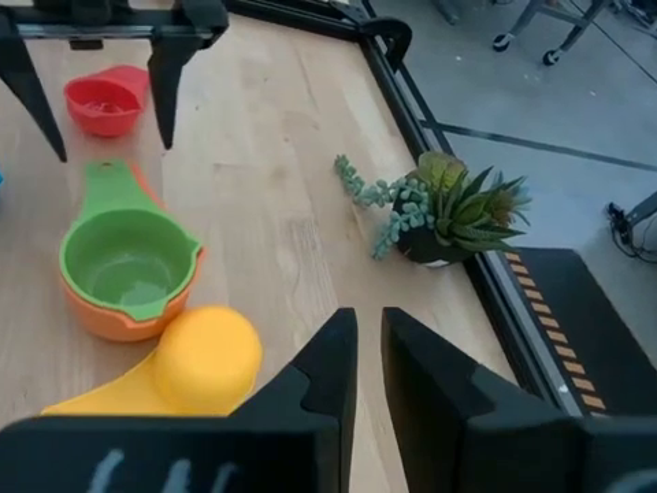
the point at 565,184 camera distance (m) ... 2.468
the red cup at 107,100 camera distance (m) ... 0.396
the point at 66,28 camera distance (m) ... 0.275
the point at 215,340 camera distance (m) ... 0.276
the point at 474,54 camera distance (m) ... 3.145
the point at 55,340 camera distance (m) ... 0.279
